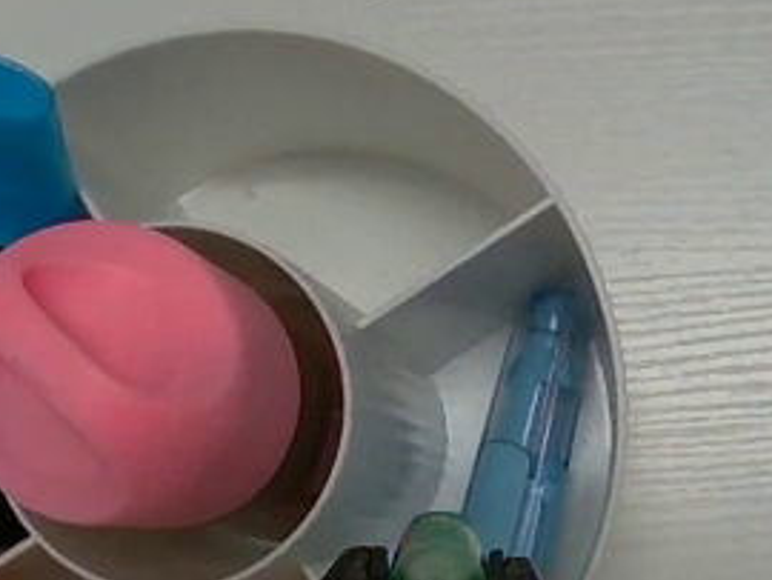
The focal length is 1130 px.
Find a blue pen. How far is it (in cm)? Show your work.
Position in the image: (513, 498)
Endpoints: (487, 420), (571, 434)
Size in pixels = sqrt((571 - 487)^2 + (434 - 420)^2) = 85 px
Real size: about 2.1 cm
Distance from the camera = focal length * real size / size in pixels = 1130 * 2.1 / 85 = 27.9 cm
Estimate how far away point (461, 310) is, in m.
0.28
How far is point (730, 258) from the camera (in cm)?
29.1
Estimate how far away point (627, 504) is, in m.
0.29
